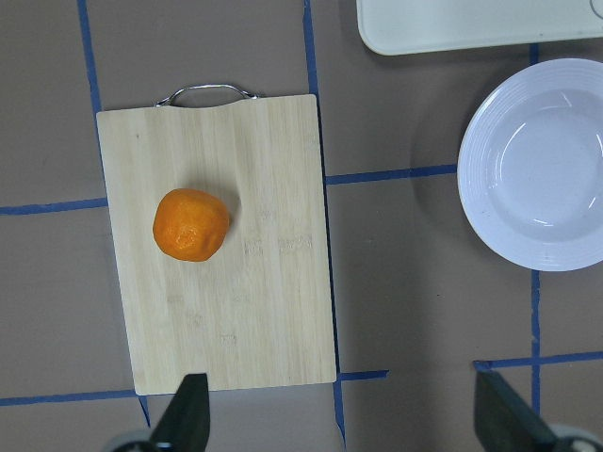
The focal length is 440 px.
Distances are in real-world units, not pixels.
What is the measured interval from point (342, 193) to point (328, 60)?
14.5 cm

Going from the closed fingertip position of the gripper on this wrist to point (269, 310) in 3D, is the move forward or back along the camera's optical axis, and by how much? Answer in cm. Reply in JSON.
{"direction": "forward", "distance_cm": 34.0}

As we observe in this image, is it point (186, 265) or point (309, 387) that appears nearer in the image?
point (186, 265)

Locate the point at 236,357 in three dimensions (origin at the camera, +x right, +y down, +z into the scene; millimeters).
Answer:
(-79, 151, 508)

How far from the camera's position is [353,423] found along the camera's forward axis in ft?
1.76

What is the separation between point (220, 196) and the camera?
48.2 centimetres

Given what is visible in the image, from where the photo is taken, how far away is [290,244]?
19.29 inches

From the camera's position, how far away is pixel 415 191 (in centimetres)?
49.5

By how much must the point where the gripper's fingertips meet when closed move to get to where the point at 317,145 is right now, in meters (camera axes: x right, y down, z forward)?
(0.003, -0.147, 0.315)

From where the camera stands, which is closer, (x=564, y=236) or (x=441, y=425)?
(x=564, y=236)

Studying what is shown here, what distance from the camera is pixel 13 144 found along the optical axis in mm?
488

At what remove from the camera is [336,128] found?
0.48m

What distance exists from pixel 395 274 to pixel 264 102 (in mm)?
244

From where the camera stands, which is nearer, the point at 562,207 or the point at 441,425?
the point at 562,207

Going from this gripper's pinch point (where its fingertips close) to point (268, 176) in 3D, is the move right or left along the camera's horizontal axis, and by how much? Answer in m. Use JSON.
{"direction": "left", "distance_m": 0.052}

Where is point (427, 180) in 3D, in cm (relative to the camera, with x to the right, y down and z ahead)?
(13.9, -5.4, 49.3)

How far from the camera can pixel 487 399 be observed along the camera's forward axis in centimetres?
13.6

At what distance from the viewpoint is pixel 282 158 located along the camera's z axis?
47.5 cm

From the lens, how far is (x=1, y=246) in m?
0.51

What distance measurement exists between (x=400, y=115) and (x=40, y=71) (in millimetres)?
397

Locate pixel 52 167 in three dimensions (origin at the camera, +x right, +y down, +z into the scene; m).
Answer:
(-0.284, -0.068, 0.493)

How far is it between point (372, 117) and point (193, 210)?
21.8 centimetres

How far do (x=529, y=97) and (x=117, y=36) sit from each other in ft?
1.45

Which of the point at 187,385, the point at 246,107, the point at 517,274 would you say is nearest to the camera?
the point at 187,385

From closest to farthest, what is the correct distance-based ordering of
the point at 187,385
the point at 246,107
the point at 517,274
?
the point at 187,385, the point at 246,107, the point at 517,274

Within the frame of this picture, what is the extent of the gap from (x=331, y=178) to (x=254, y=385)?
0.846 feet

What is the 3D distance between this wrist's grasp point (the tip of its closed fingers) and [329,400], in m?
0.40
